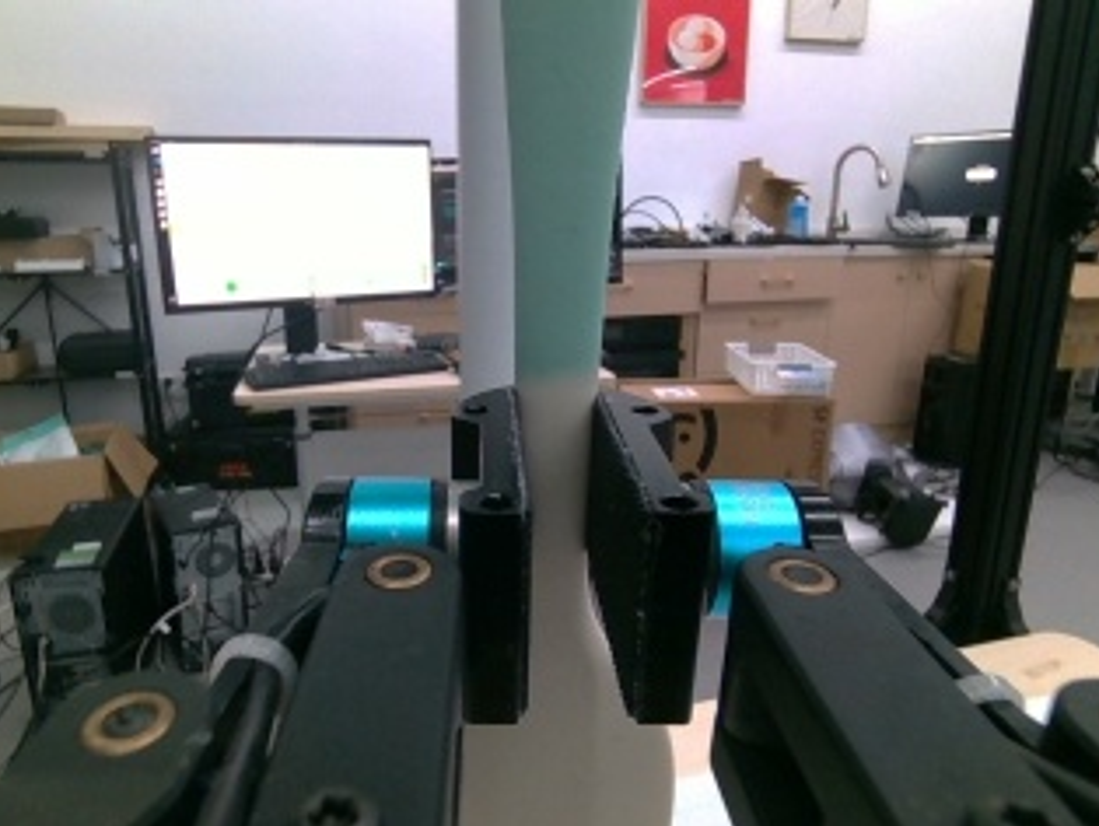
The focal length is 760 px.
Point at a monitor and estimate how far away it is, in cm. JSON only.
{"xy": [292, 218], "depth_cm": 167.6}
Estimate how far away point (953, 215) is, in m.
3.293
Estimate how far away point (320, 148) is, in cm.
166.6
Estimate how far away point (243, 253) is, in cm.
165.3
